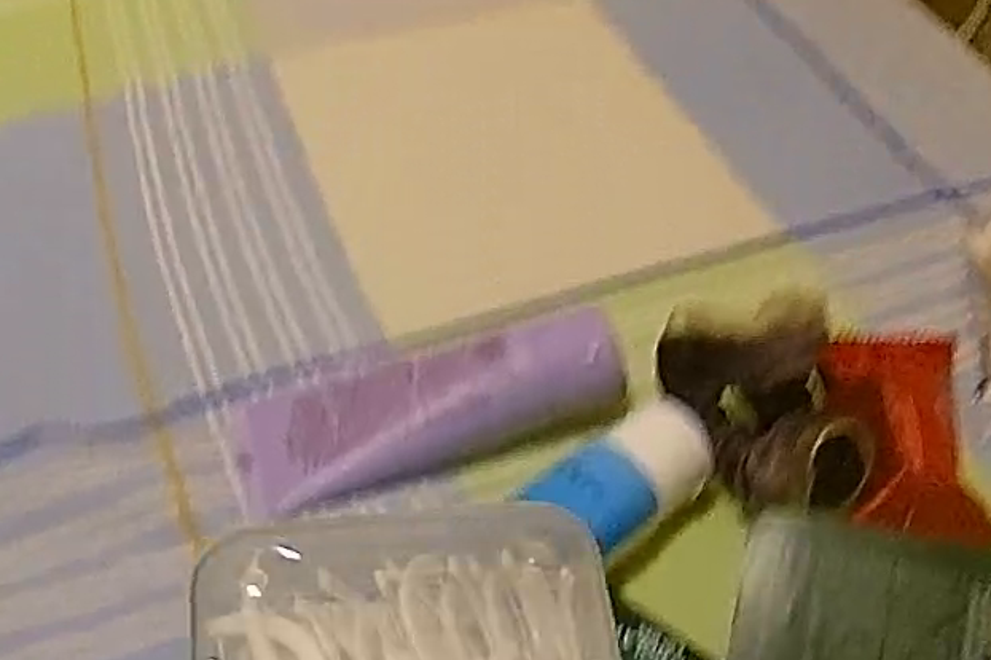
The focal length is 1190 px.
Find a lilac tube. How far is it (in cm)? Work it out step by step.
Location: (394, 418)
Endpoints: (236, 464), (619, 352)
Apparent size = √((619 - 236)² + (464 - 352)²) = 399 px
Physical size ≈ 11.0 cm
Distance = focal length × physical size / apparent size = 1190 × 11.0 / 399 = 32.8 cm
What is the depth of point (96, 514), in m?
0.32
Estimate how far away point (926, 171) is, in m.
0.42
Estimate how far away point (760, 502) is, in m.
0.30
